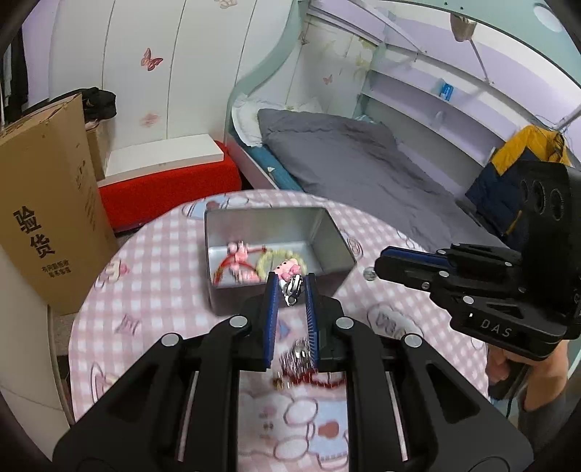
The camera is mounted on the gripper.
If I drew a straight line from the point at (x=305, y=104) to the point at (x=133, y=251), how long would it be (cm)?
155.3 cm

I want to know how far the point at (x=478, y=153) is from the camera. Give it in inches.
41.2 in

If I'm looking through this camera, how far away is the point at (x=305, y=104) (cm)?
146.3 cm

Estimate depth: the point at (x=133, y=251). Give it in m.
0.229 m

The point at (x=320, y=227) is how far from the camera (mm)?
283 mm

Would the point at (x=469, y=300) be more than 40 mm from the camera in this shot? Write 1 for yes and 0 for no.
1

